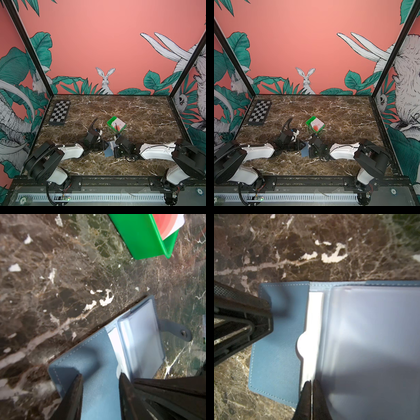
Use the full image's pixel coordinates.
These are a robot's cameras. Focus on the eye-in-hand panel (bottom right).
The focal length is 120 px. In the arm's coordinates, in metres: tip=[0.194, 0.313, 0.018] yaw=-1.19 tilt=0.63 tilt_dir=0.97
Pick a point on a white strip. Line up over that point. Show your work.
White strip: at (313, 324)
Spot straight below the gripper: (313, 384)
Gap right in the image ≈ 0.001 m
Gap up in the image ≈ 0.047 m
Image right, in the arm's axes = (cos(yaw), sin(yaw)) = (cos(-1.19), sin(-1.19)) = (0.372, -0.928)
Image up, in the arm's axes = (-sin(yaw), cos(yaw)) = (0.928, 0.372)
Move = gap right × image right + gap up × image up = 0.001 × (0.372, -0.928) + 0.047 × (0.928, 0.372) = (0.044, 0.017) m
New position = tip + move = (0.194, 0.313) + (0.044, 0.017) = (0.238, 0.330) m
Length of the move = √(0.044² + 0.017²) = 0.047 m
Lined up already (within 0.02 m)? 0.047 ≥ 0.02, so no
